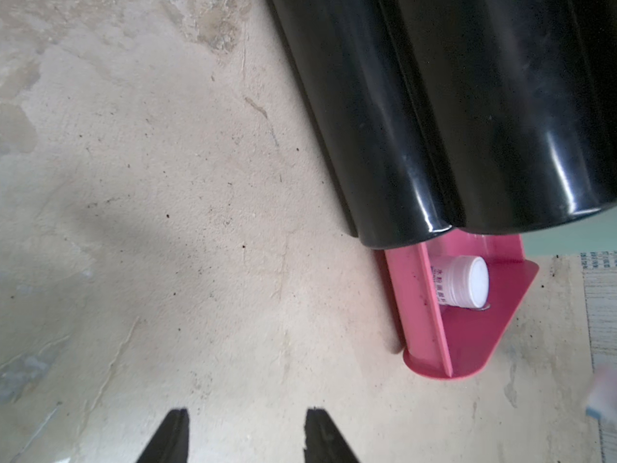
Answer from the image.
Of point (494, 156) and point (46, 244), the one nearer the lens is point (46, 244).
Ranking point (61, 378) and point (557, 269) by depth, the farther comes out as point (557, 269).
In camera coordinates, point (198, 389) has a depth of 5 inches.
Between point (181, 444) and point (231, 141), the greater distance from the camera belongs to point (231, 141).
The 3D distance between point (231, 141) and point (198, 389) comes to 5 inches.
